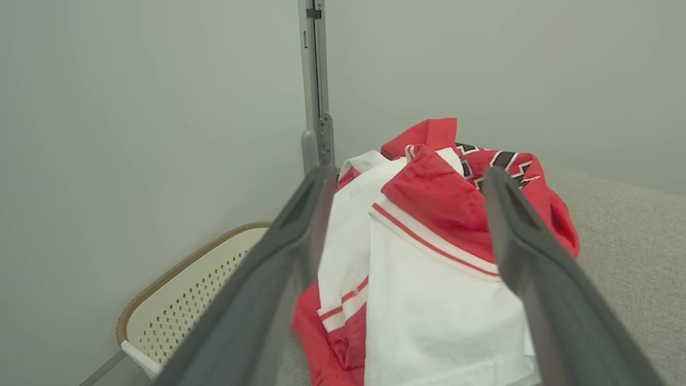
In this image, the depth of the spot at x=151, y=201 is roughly 0.58 metres.
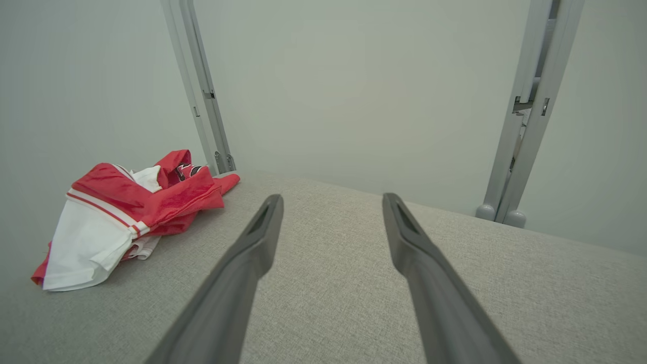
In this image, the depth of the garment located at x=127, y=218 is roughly 0.35 metres.
